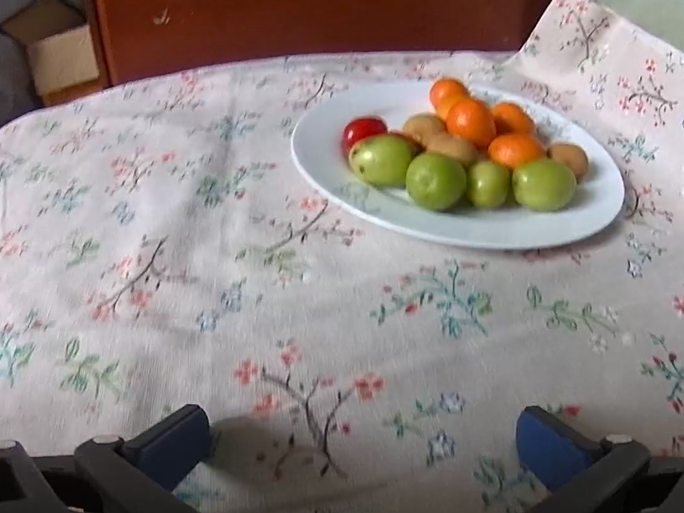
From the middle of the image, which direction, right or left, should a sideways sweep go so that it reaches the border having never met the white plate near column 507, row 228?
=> left
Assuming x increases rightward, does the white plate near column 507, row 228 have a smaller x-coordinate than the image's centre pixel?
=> no
